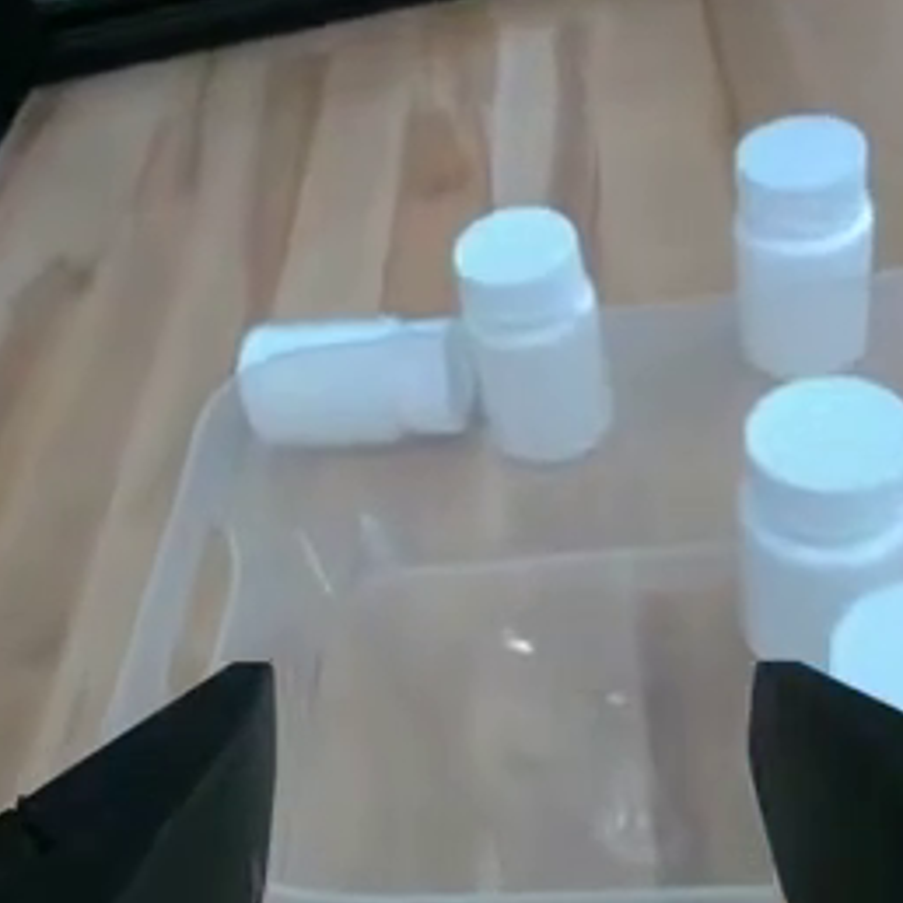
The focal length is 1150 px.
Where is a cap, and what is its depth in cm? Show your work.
Pixel: (799, 155)
Endpoints: (736, 176), (866, 176)
Size in pixels = 866 − 736 = 130 px
True size ≈ 3.4 cm
Distance = focal length × true size / size in pixels = 1150 × 3.4 / 130 = 30.1 cm
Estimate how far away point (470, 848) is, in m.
0.281
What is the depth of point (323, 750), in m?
0.309
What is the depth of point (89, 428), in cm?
42.8
